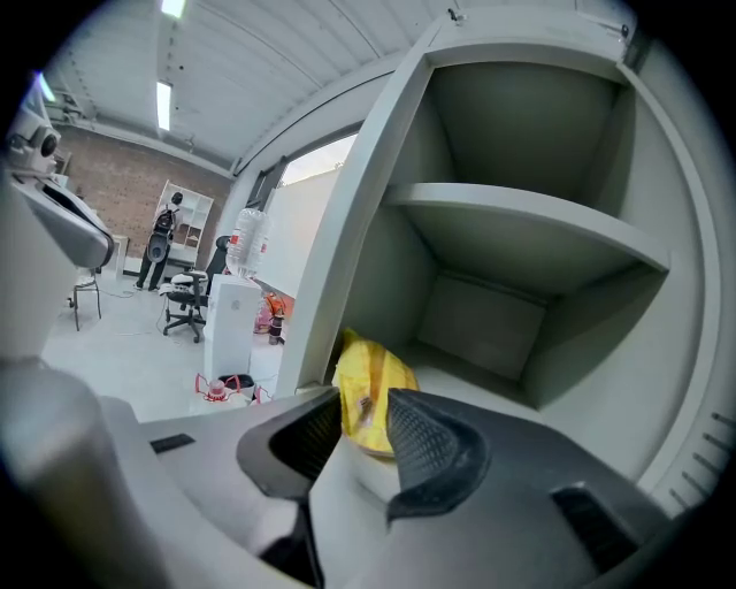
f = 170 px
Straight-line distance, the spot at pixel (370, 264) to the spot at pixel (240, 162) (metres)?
4.297 m
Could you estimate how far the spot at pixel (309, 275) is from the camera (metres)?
0.125 m
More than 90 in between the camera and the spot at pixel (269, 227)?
no
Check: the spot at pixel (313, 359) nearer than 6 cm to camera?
no
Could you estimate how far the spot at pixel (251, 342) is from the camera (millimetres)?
1037 mm
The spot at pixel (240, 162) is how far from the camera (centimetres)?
243.0 cm
